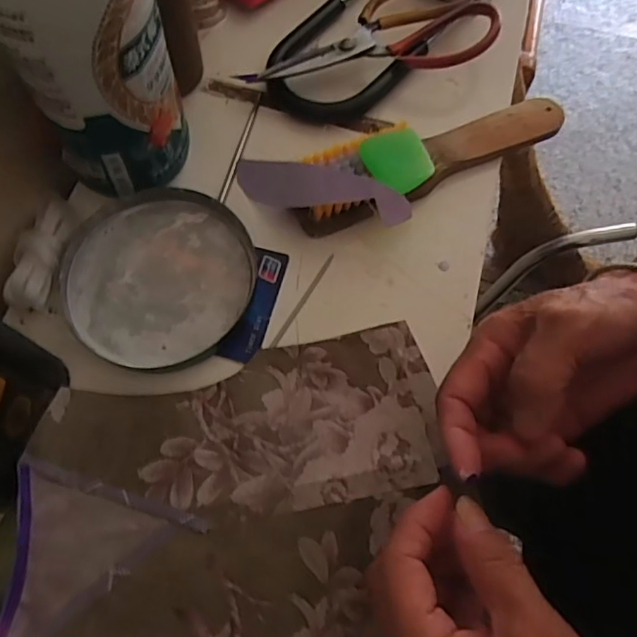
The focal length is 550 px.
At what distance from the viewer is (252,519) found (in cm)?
30.2

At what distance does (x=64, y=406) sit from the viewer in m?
0.32

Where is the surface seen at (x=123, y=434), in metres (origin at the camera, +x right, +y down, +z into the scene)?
(-0.114, 0.068, 0.318)

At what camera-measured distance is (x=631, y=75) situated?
1.62 meters

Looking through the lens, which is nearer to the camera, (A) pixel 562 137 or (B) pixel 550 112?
(B) pixel 550 112

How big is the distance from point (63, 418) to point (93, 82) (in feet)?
0.62

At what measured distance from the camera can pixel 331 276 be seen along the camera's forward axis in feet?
1.25

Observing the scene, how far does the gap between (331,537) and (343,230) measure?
20.5 cm

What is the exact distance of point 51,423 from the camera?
12.30 inches

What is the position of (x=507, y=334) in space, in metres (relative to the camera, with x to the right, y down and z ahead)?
(0.098, 0.008, 0.286)

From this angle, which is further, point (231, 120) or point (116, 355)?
point (231, 120)

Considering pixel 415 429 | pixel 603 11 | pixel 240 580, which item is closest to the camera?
pixel 240 580

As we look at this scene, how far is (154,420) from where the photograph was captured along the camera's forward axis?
32.6 centimetres

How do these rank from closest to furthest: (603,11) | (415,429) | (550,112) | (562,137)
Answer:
1. (415,429)
2. (550,112)
3. (562,137)
4. (603,11)

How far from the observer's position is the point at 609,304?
26.1cm

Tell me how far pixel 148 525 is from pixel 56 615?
56mm

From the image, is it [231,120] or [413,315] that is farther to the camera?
[231,120]

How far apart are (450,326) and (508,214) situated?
83.3 cm

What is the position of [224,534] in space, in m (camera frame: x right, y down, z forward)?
(-0.051, 0.116, 0.297)

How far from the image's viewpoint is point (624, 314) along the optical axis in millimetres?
262

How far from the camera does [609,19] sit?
1.70 metres

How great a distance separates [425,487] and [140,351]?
198 millimetres

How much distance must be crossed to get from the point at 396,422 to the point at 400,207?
138mm
